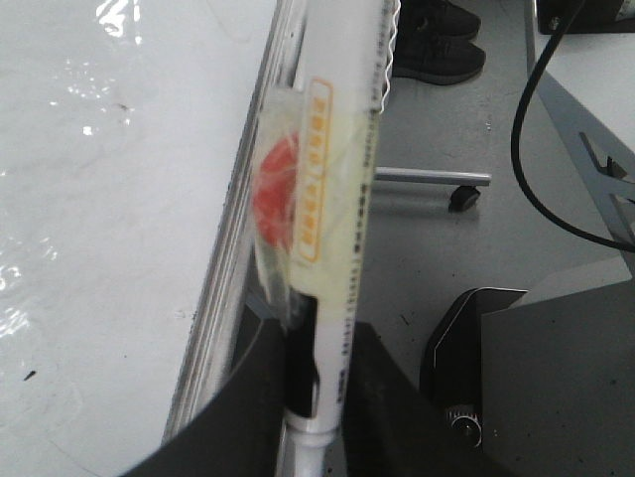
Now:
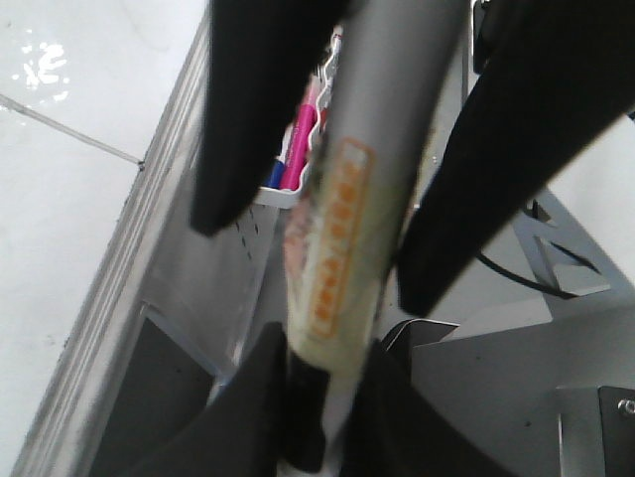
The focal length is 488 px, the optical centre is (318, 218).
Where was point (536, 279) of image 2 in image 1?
[613, 238]
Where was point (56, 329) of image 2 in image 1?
[185, 304]
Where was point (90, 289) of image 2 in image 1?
[209, 268]
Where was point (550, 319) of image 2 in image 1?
[629, 277]
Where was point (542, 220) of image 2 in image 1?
[617, 176]
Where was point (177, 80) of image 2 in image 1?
[259, 70]
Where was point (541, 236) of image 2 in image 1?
[616, 193]
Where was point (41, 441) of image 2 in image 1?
[185, 402]
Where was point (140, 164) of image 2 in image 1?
[236, 153]
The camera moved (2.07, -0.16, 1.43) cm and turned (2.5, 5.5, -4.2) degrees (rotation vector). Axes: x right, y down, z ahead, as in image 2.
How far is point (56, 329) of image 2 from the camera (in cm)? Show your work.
Match in image 1: (185, 304)
Lens distortion: small
Without the rotation = (185, 304) rotated by (-2.5, -5.5, 4.2) degrees = (125, 317)
Disparity in x = 125 - 56 = 69 px
Pixels from centre = 125 - 318 = -193 px
Depth = (focal length * move right - pixels from centre * move ahead) / disparity = (488 * 2.07 - (-193) * 1.43) / 69 = (1010.16 - (-275.99)) / 69 = 1286.15 / 69 = 18.6 cm
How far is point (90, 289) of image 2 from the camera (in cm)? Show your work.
Match in image 1: (209, 268)
Lens distortion: small
Without the rotation = (209, 268) rotated by (-2.5, -5.5, 4.2) degrees = (154, 281)
Disparity in x = 154 - 90 = 64 px
Pixels from centre = 154 - 318 = -164 px
Depth = (focal length * move right - pixels from centre * move ahead) / disparity = (488 * 2.07 - (-164) * 1.43) / 64 = (1010.16 - (-234.52)) / 64 = 1244.68 / 64 = 19.4 cm
